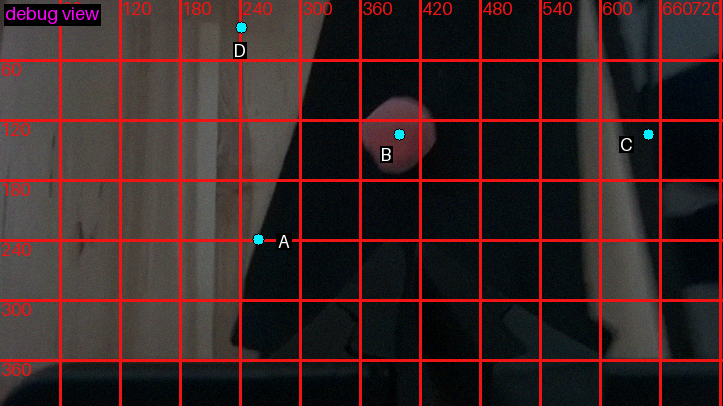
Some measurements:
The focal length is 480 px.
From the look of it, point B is 21 cm from the camera.
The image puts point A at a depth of 21 cm.
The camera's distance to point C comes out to 28 cm.
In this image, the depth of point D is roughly 23 cm.
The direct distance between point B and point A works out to 8 cm.
